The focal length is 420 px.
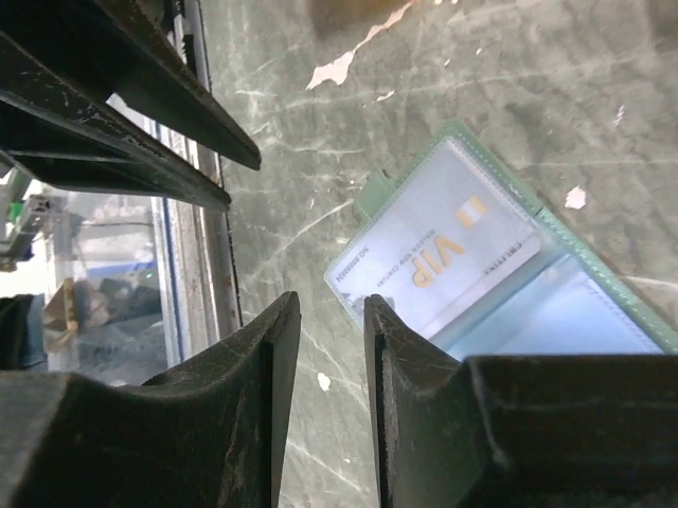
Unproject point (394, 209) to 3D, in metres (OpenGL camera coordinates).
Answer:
(0.022, 0.020, -0.196)

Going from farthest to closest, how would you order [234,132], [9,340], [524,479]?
[9,340]
[234,132]
[524,479]

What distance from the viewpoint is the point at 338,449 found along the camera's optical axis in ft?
0.749

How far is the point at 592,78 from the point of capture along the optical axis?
0.481 feet

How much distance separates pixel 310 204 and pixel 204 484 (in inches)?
7.66

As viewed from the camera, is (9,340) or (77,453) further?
(9,340)

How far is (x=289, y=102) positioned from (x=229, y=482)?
0.232 metres

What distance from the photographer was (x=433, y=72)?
191 mm

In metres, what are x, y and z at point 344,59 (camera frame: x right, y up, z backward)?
(-0.001, 0.106, -0.230)

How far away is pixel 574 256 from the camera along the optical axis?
0.148m

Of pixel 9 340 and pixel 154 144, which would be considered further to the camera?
pixel 9 340

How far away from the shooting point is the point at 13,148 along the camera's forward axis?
151mm

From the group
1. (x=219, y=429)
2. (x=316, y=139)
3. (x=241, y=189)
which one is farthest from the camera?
(x=241, y=189)

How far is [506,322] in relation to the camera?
0.522 feet

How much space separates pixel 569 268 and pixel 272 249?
0.179 metres

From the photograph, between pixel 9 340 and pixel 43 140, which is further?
pixel 9 340

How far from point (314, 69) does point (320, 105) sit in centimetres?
2.4

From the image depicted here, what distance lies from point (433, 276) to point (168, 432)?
0.143m

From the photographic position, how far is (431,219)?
18.1 cm

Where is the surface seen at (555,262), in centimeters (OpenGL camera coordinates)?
(7.5, -0.4, -14.9)

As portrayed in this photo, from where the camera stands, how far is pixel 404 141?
7.94 inches

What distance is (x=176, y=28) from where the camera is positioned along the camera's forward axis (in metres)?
0.372

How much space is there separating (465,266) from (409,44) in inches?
4.39
